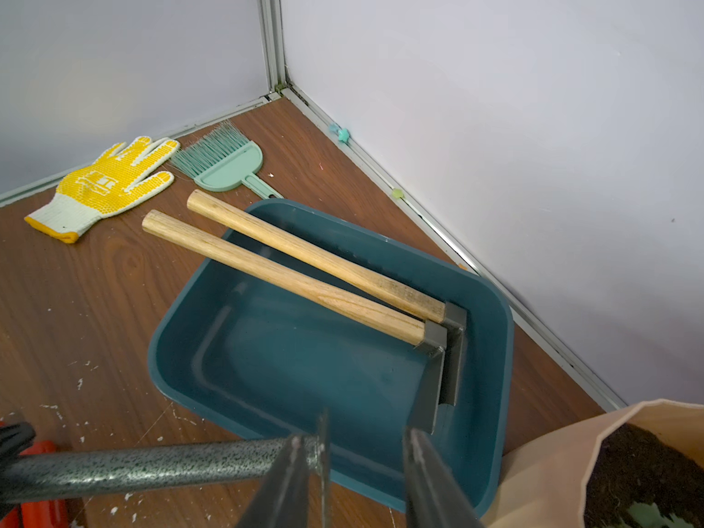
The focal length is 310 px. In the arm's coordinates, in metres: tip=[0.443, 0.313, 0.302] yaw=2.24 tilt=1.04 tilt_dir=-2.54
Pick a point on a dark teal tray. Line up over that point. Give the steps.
Dark teal tray: pixel (274, 361)
Where the gripper would land: (322, 480)
Gap right in the image ≈ -0.065 m
Gap up in the image ≈ 0.115 m
Image right, in the arm's axes = (cos(yaw), sin(yaw)) = (cos(2.24), sin(2.24)) = (-0.620, 0.784)
Image up, in the arm's axes = (-sin(yaw), cos(yaw)) = (-0.784, -0.620)
Move = gap right × image right + gap up × image up = -0.065 × (-0.620, 0.784) + 0.115 × (-0.784, -0.620) = (-0.050, -0.122) m
Target = tip + move = (0.443, 0.313) + (-0.050, -0.122) = (0.393, 0.191) m
Distance to move = √((-0.050)² + (-0.122)²) = 0.132 m
Already lined up (within 0.02 m)? 0.132 ≥ 0.02, so no
